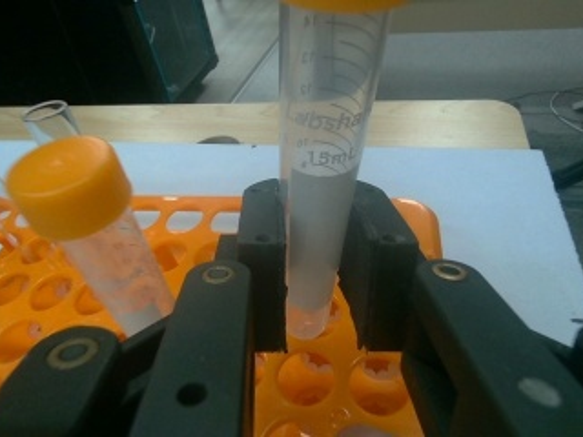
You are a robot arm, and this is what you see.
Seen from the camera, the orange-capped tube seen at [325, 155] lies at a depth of 7.0 cm.
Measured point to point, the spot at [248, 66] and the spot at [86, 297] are 212.7 cm apart.
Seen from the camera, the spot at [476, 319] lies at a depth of 6.3 cm.
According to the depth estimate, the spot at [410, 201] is 16.9 cm from the camera.
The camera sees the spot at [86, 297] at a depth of 16.0 cm.
